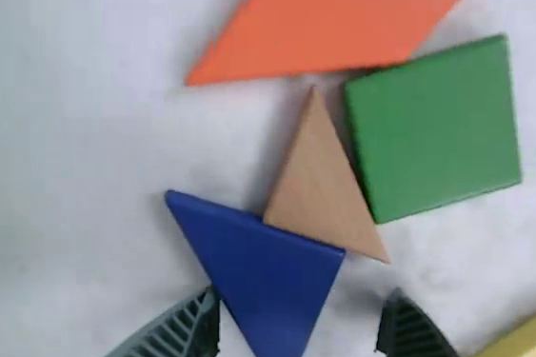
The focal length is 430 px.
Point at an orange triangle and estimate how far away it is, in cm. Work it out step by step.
Pixel: (278, 35)
Edge pixels: (216, 41), (442, 17)
Size in pixels = sqrt((442 - 216)^2 + (41 - 17)^2) = 227 px
Real size ≈ 4.6 cm
Distance from the camera = focal length * real size / size in pixels = 430 * 4.6 / 227 = 8.7 cm
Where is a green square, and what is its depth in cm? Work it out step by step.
Pixel: (432, 118)
Edge pixels: (419, 59), (460, 199)
Size in pixels = sqrt((460 - 419)^2 + (199 - 59)^2) = 146 px
Real size ≈ 3.3 cm
Distance from the camera = focal length * real size / size in pixels = 430 * 3.3 / 146 = 9.7 cm
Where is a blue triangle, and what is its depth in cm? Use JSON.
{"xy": [272, 275], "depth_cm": 11.1}
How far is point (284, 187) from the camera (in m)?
0.10
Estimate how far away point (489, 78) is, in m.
0.09
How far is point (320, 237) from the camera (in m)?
0.11
